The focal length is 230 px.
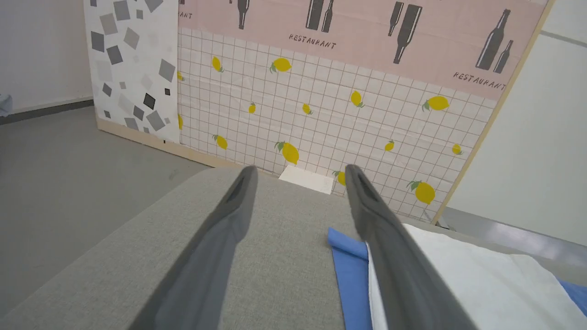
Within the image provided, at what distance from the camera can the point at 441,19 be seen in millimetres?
708

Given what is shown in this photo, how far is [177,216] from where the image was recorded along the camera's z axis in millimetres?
359

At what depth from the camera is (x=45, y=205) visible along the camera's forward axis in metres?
0.757

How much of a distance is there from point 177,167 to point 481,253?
1179mm

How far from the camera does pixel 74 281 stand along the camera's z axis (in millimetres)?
244

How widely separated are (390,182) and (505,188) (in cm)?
58.2

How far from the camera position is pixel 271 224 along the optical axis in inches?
14.33

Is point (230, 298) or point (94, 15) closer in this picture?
point (230, 298)

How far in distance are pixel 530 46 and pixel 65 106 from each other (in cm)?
238.5

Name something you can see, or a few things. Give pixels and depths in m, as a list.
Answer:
- garment (458, 284): 0.316 m

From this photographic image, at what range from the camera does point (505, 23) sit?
26.37 inches

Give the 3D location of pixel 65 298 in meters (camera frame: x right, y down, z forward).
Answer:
(-0.249, 0.156, 0.225)

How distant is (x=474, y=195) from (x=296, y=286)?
117.6 cm

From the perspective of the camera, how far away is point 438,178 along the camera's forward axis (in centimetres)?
89.1

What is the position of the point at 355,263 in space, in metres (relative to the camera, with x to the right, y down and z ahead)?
(0.089, 0.153, 0.315)

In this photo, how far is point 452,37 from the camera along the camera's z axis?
0.718m

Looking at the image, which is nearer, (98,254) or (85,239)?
(98,254)

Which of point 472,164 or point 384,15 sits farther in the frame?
point 472,164
